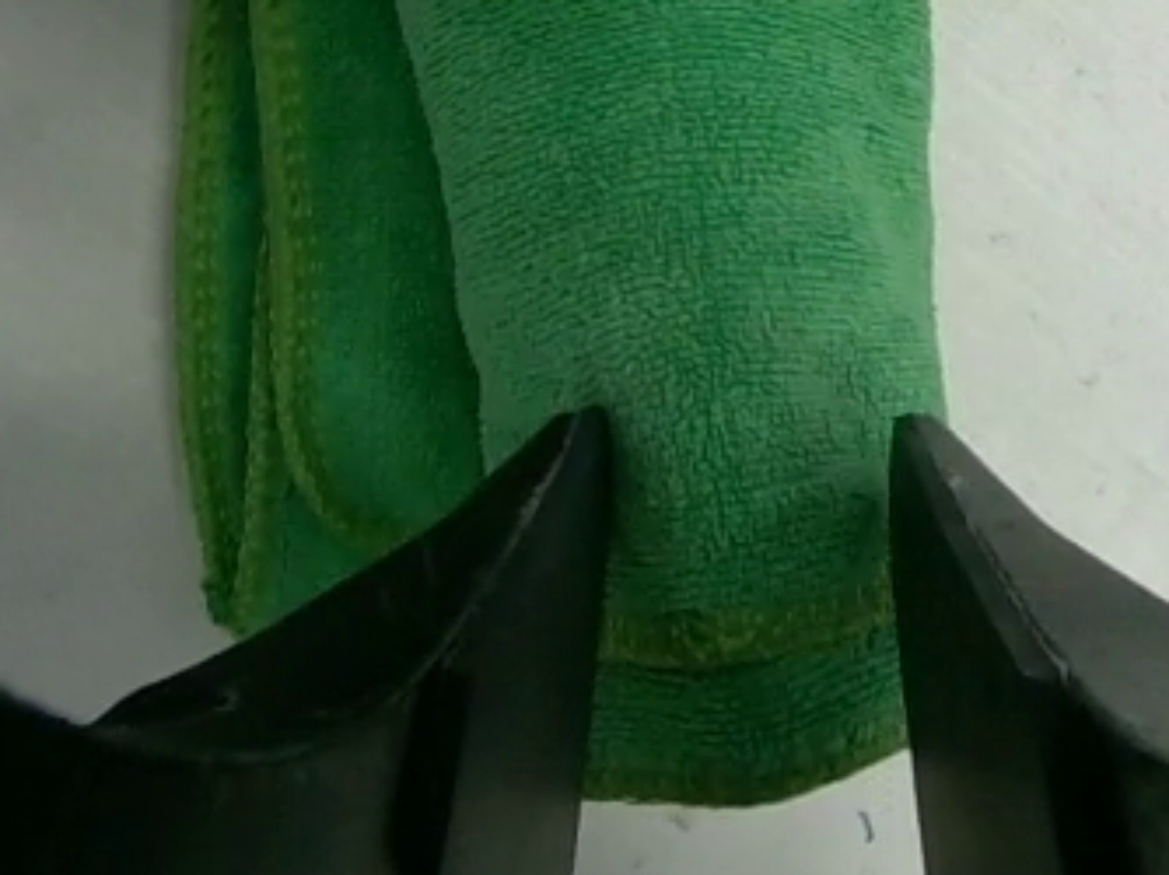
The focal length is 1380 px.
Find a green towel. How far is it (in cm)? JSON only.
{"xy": [565, 78], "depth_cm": 15.0}
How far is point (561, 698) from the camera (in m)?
0.11
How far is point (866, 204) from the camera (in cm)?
15.6
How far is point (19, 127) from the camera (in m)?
0.18
